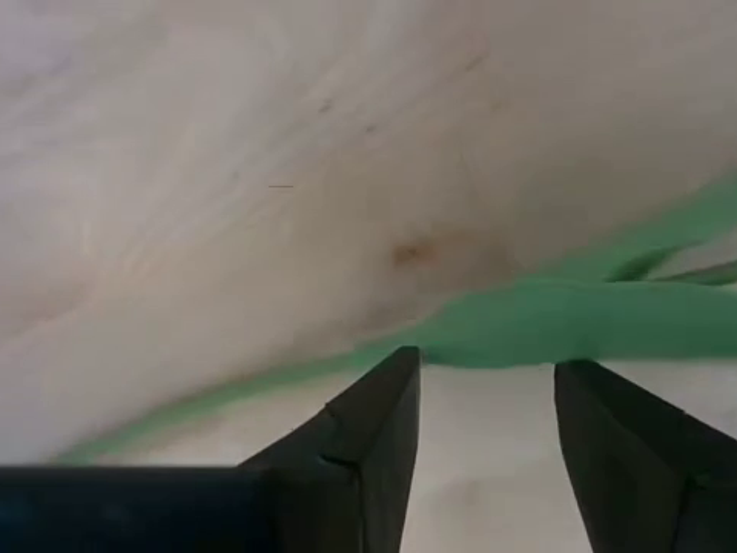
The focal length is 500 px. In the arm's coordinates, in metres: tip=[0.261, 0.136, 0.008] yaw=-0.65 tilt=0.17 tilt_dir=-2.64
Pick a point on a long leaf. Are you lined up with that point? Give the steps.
Long leaf: at (641, 324)
Where the gripper would land: (488, 341)
Error right in the image ~ 0.032 m
Error up in the image ~ 0.009 m
Image right, in the arm's axes = (cos(yaw), sin(yaw)) = (cos(-0.65), sin(-0.65)) = (0.796, -0.605)
Image up, in the arm's axes = (-sin(yaw), cos(yaw)) = (0.605, 0.796)
Move = error right * image right + error up * image up = 0.032 * (0.796, -0.605) + 0.009 * (0.605, 0.796) = (0.031, -0.012) m
Goal = tip + move = (0.261, 0.136) + (0.031, -0.012) = (0.292, 0.124) m
Distance to move = sqrt(0.031**2 + (-0.012)**2) = 0.033 m
Lined up (within 0.02 m)? 0.033 >= 0.02, so no
